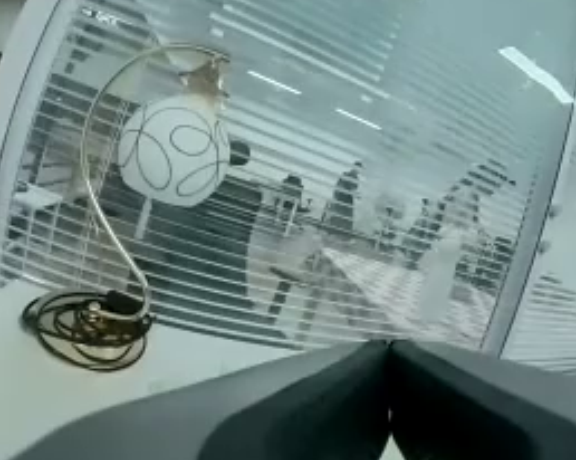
distant one of the spot at pixel (126,353), the spot at pixel (74,181):
The spot at pixel (74,181).
Euclidean distance the spot at pixel (449,291) to the spot at pixel (311,273):
0.308 m.
the spot at pixel (449,291) distance from viewpoint:
0.653 m.
less depth (the spot at pixel (284,21) vs the spot at pixel (311,273)):
The spot at pixel (284,21).
true distance the spot at pixel (126,353) to the spot at pixel (550,23):
1.040 m.
depth reading for the spot at pixel (550,23):
0.545 m.
viewer distance to the spot at pixel (179,242):
0.531 m.
